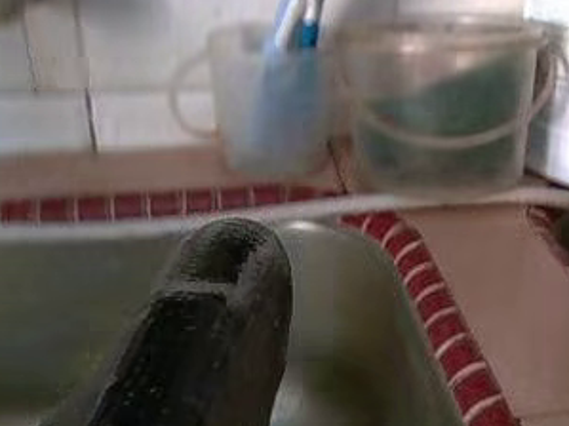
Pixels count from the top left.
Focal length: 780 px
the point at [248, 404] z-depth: 8.1 cm
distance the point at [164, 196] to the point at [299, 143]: 8.2 cm
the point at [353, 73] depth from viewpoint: 39.9 cm
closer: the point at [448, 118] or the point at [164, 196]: The point at [448, 118]
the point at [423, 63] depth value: 37.9 cm
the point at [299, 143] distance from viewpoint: 45.0 cm
